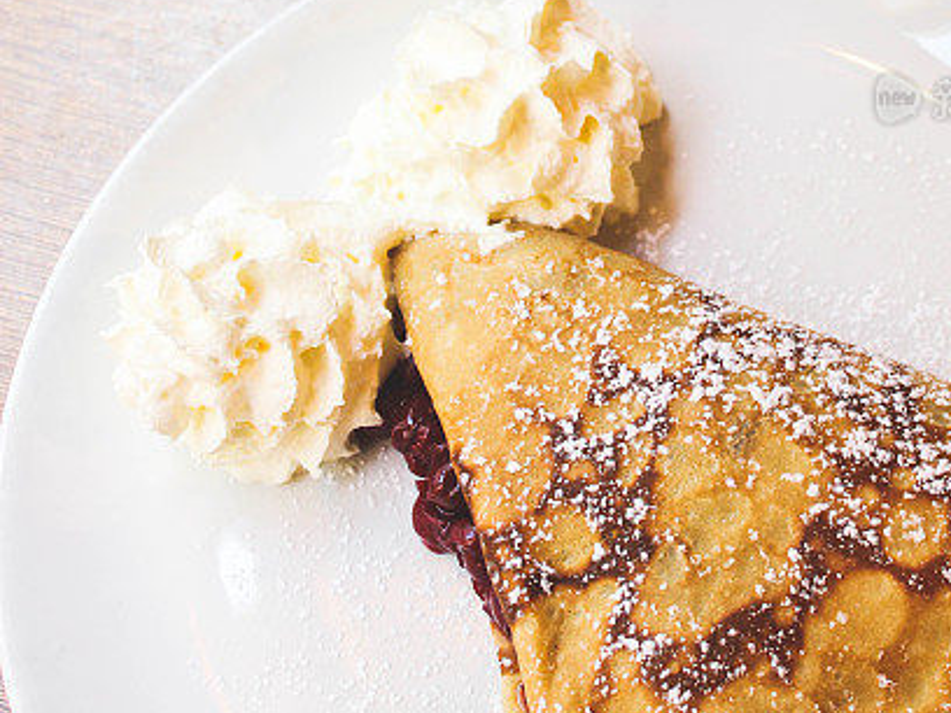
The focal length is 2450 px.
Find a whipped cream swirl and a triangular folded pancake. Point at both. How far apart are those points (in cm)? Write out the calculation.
Whipped cream swirl: at (504, 119), depth ≈ 47.4 cm
Triangular folded pancake: at (747, 574), depth ≈ 44.4 cm
Gap across the image ≈ 9.4 cm
Depth gap = 47.4 - 44.4 = 3.0 cm
Total distance = sqrt(gap across the image^2 + depth gap^2) = sqrt(9.4^2 + 3.0^2) = 9.9 cm
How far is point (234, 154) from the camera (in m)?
0.51
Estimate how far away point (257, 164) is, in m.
0.51
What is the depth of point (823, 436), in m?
0.46
